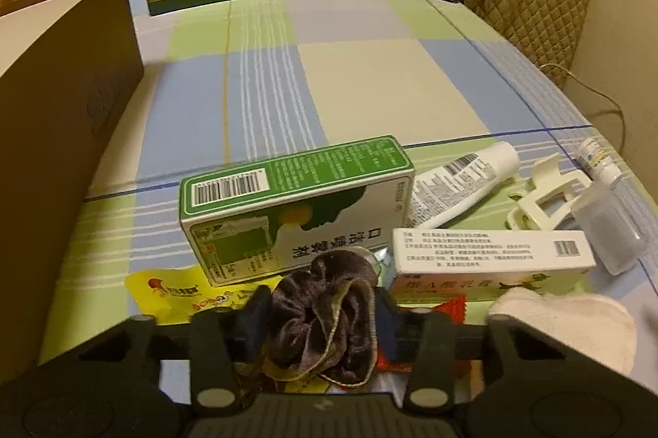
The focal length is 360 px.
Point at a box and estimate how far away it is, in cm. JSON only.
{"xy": [263, 219], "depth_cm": 15.8}
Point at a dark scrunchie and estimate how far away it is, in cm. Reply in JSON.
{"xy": [323, 326], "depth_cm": 13.1}
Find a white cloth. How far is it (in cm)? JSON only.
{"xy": [591, 324], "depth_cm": 12.0}
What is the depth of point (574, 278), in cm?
17.0
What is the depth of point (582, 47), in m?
0.671
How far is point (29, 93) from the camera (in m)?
0.145
